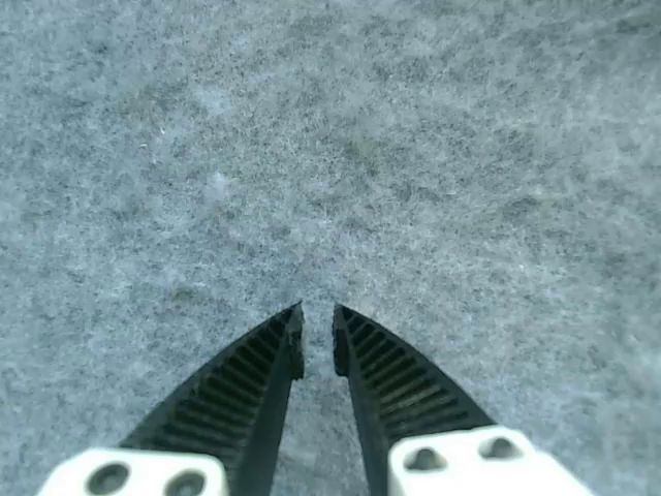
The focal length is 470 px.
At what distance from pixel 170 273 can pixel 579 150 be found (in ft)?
0.399

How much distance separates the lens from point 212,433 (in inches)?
3.21

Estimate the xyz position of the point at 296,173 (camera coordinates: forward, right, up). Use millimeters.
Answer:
(138, -10, 23)

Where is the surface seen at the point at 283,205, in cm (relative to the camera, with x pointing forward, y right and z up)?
(13.8, -1.4, 1.3)

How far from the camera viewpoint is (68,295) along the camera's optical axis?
0.142m

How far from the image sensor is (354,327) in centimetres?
12.4

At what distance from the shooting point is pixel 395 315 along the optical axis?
132mm

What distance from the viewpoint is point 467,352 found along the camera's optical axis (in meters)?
0.129

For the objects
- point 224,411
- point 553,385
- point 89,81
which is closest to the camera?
point 224,411

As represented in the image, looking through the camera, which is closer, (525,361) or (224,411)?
(224,411)

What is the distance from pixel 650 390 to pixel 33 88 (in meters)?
0.202

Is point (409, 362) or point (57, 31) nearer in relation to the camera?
point (409, 362)

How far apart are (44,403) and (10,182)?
0.069 m

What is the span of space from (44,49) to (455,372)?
0.161m

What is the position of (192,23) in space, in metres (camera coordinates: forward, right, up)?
(0.144, -0.043, 0.069)

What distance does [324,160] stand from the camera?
0.137 metres

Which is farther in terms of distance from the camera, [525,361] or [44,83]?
[44,83]

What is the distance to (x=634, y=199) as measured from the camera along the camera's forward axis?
0.128 meters

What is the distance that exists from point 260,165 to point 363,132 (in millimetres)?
32

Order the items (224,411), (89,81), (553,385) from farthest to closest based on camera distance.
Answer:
(89,81) → (553,385) → (224,411)

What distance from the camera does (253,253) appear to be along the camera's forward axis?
13.7cm

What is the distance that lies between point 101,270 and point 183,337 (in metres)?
0.033

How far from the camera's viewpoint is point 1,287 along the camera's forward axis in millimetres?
145
